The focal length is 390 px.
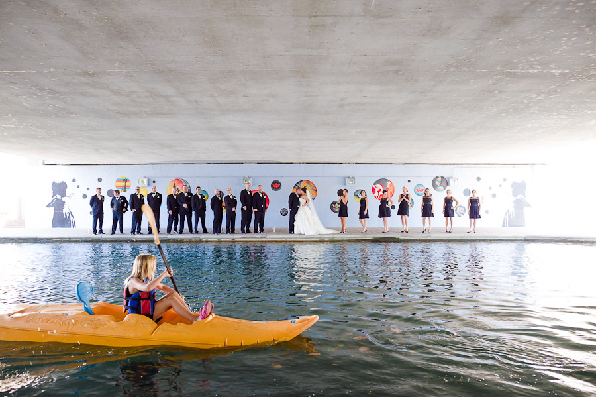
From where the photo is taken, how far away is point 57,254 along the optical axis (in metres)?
11.2

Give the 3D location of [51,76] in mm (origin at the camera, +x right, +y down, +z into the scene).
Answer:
(-4173, -2061, 6586)

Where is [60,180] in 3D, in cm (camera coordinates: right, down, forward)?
(-1240, -93, 2033)

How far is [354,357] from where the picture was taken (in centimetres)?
396

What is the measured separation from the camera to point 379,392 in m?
3.28

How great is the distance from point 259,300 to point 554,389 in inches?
154

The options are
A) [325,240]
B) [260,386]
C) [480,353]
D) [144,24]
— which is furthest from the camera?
[325,240]

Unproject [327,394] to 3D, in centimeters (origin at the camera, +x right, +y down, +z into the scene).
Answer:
(25, 164, 326)

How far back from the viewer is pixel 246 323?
14.5 feet

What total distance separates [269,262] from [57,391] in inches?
253

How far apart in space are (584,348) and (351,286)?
3.50 metres

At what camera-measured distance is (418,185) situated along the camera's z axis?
20.8 metres

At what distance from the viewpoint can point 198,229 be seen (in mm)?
19266

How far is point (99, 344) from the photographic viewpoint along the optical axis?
432 centimetres

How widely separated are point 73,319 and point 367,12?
4885mm

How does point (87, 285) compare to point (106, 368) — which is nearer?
point (106, 368)

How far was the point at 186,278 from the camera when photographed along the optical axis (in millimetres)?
7805

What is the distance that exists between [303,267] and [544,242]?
10.8 m

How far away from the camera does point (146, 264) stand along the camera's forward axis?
4.50 m

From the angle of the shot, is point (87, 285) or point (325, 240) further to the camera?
point (325, 240)

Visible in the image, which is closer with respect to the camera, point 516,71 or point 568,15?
point 568,15

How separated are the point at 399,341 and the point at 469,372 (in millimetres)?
891

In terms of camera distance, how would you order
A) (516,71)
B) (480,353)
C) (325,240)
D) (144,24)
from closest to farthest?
(480,353) < (144,24) < (516,71) < (325,240)
